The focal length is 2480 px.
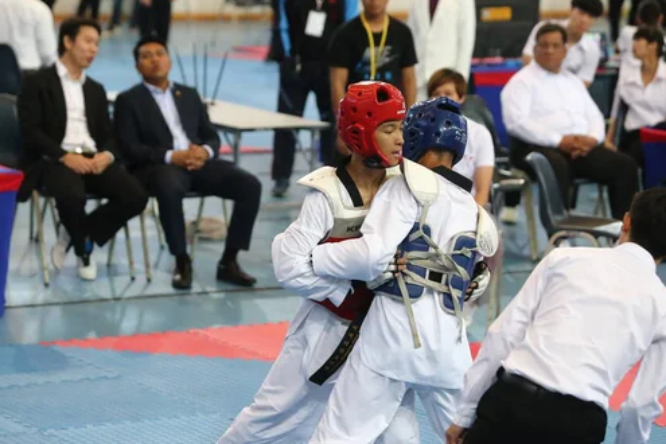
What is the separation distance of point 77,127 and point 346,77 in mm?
2413

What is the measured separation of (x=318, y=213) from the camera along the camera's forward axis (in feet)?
23.5

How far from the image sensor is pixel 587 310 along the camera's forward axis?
20.7 feet

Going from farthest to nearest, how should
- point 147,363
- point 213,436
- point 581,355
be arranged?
point 147,363, point 213,436, point 581,355

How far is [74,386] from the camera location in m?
11.1

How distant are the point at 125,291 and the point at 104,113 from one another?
117 cm

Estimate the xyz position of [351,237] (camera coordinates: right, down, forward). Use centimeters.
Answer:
(5, 4, 717)

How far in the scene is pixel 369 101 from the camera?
711 cm

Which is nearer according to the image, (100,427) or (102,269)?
(100,427)

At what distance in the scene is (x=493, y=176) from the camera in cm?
1484

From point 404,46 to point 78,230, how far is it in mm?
3169

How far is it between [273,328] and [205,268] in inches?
86.8

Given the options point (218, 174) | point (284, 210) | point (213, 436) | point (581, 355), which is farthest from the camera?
point (284, 210)

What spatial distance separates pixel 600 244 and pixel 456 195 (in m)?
8.76

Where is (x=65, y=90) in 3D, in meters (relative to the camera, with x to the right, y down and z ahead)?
(-1.56, -0.77, 14.49)

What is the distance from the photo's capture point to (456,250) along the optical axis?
7094mm

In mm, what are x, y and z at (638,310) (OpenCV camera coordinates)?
(779, 225, 6341)

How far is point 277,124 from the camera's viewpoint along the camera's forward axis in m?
16.2

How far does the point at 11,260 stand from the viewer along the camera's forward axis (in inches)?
592

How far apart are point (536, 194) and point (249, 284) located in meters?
5.92

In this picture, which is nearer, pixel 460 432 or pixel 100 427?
pixel 460 432

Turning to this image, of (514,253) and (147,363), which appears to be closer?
(147,363)

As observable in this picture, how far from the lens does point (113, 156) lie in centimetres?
1435
